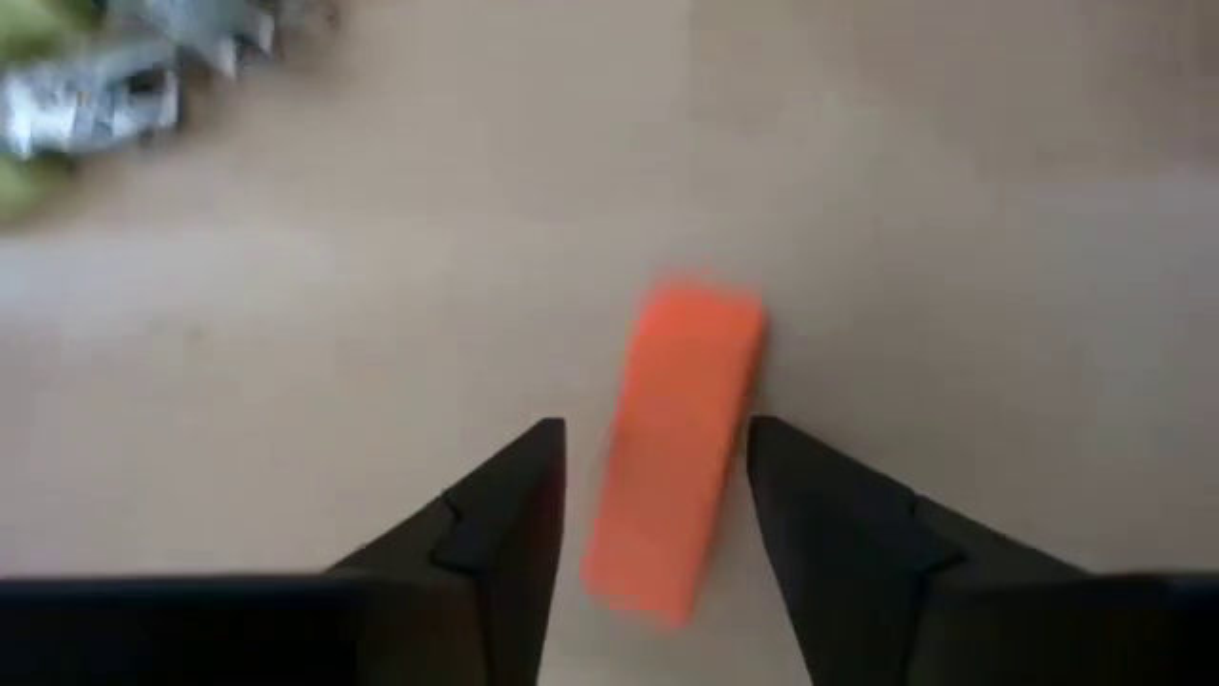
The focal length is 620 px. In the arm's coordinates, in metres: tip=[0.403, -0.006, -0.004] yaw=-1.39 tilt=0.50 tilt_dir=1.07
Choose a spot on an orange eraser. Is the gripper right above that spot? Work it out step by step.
Orange eraser: pixel (699, 330)
Spot straight below the gripper: (669, 440)
Gap right in the image ≈ 0.005 m
Gap up in the image ≈ 0.019 m
Image right, in the arm's axes = (cos(yaw), sin(yaw)) = (cos(-1.39), sin(-1.39)) = (0.180, -0.984)
Image up, in the arm's axes = (-sin(yaw), cos(yaw)) = (0.984, 0.180)
Move = gap right × image right + gap up × image up = 0.005 × (0.180, -0.984) + 0.019 × (0.984, 0.180) = (0.020, -0.002) m
New position = tip + move = (0.403, -0.006) + (0.020, -0.002) = (0.423, -0.008) m
Distance to move = √(0.020² + (-0.002)²) = 0.02010 m
Lined up (within 0.02 m)? 0.02010 ≥ 0.02, so no
